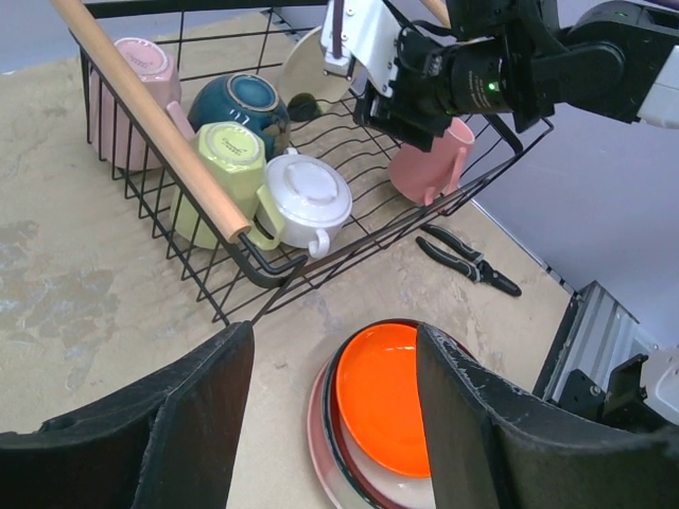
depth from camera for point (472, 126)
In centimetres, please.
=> 65.3
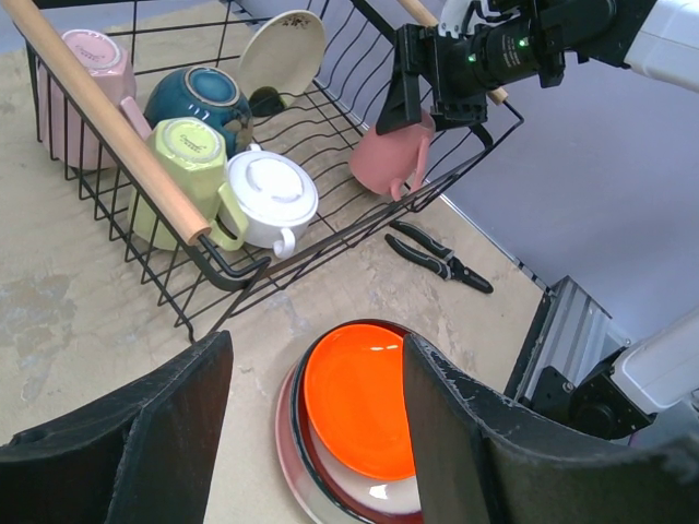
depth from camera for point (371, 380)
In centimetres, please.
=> 47.1
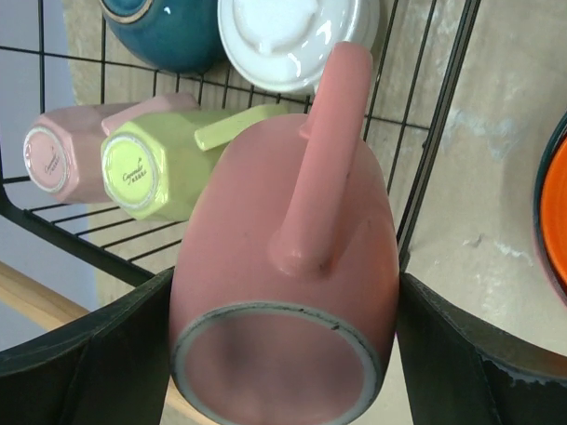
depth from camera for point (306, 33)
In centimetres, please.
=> 24.2
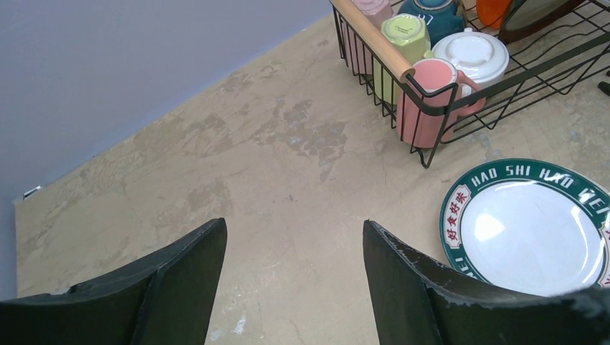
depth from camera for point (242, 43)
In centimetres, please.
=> 63.7
